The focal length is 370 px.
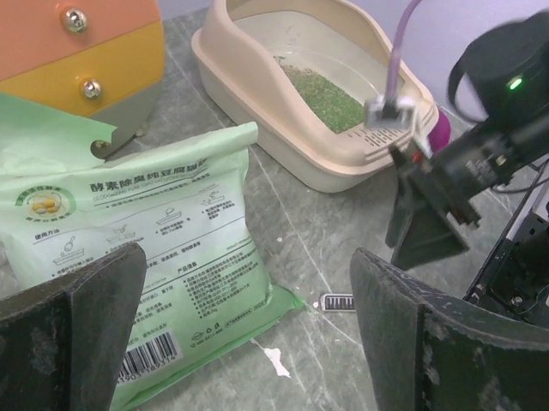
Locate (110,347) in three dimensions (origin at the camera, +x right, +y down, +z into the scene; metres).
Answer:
(-0.052, 0.045, 0.114)

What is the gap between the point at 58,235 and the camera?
301 mm

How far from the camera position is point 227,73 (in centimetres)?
51.7

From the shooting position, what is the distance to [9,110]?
1.067ft

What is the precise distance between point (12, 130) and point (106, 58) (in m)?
0.119

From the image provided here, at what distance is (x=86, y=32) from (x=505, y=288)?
588 millimetres

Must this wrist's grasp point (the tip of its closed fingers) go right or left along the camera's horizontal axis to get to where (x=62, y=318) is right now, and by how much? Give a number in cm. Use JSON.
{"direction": "left", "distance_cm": 3.9}

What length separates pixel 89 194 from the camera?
1.121 feet

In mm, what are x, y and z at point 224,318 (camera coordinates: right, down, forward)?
(-46, 103, 334)

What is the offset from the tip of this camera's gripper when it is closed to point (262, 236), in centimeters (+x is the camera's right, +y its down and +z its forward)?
(-0.4, 2.2, 33.4)

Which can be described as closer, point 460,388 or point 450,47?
point 460,388

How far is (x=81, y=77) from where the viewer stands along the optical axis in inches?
14.60

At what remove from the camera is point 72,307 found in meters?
0.090

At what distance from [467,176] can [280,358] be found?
26.2cm

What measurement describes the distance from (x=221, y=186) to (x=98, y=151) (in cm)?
19.0

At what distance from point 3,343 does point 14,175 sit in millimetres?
334

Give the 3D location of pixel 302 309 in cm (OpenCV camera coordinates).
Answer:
(3.2, 12.3, 43.7)

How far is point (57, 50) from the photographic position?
33.2cm

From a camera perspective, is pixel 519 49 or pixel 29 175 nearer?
pixel 519 49

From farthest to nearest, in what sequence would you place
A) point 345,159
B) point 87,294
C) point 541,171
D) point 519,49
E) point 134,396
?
point 541,171, point 345,159, point 134,396, point 519,49, point 87,294

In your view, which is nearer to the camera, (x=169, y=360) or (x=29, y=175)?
(x=169, y=360)

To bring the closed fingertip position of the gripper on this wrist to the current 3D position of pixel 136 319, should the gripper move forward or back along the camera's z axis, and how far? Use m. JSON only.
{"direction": "forward", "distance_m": 0.149}

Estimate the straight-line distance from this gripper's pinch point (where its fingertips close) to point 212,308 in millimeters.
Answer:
198

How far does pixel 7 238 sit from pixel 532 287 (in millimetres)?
613

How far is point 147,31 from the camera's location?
407 millimetres

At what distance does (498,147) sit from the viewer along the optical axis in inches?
13.12

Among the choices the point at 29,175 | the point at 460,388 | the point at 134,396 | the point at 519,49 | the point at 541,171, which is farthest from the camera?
the point at 541,171
